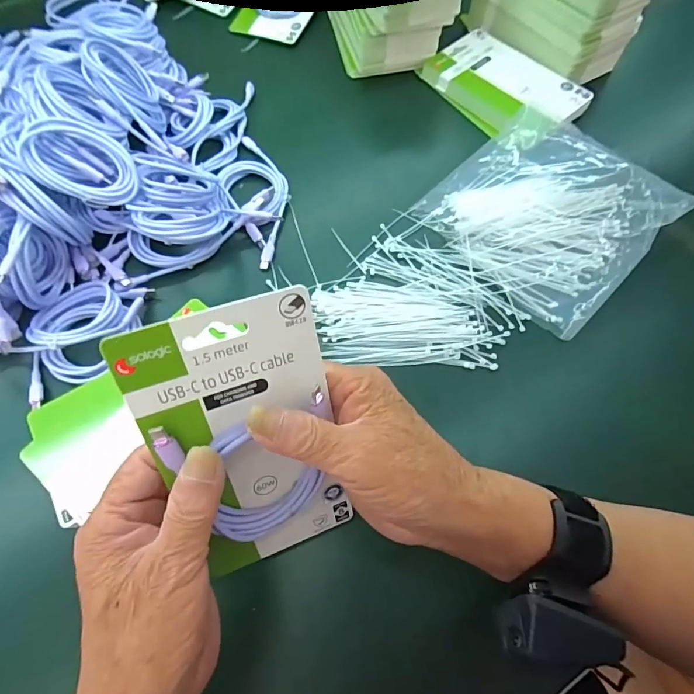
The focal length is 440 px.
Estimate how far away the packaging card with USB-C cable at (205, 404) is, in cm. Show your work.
Opposite edges: (196, 310), (273, 555)
True size ≈ 14.5 cm
Apparent size = √((273 - 196)² + (555 - 310)²) = 257 px
Distance = focal length · true size / apparent size = 440 · 14.5 / 257 = 24.8 cm
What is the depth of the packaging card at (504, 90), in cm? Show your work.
Opposite edges: (442, 50), (570, 121)
True size ≈ 17.9 cm
Apparent size = √((570 - 442)² + (121 - 50)²) = 146 px
Distance = focal length · true size / apparent size = 440 · 17.9 / 146 = 53.9 cm
